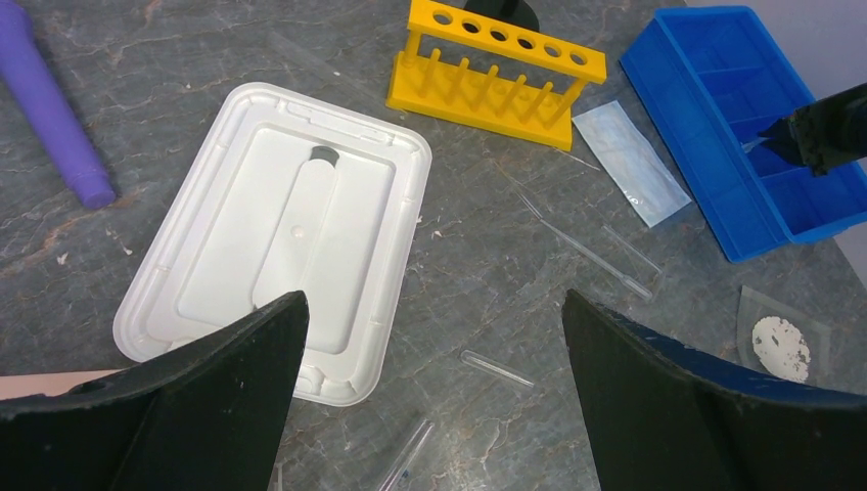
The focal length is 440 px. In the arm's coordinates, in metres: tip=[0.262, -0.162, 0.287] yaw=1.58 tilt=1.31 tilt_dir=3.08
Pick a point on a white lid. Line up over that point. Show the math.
White lid: pixel (287, 222)
Going straight down, the gripper lands at: (360, 389)
Error right in the picture ≈ -0.080 m
Error up in the picture ≈ 0.154 m
Picture right, in the arm's axes = (cos(yaw), sin(yaw)) = (cos(1.58), sin(1.58)) = (-0.009, 1.000)
Picture up, in the arm's axes = (-sin(yaw), cos(yaw)) = (-1.000, -0.009)
Move = error right * picture right + error up * picture up = -0.080 * (-0.009, 1.000) + 0.154 * (-1.000, -0.009) = (-0.153, -0.081) m
Goal = tip + move = (0.262, -0.162) + (-0.153, -0.081) = (0.109, -0.243) m
Length of the move = sqrt((-0.153)^2 + (-0.081)^2) = 0.173 m
Lined up before moving (within 0.02 m)? 0.173 >= 0.02, so no
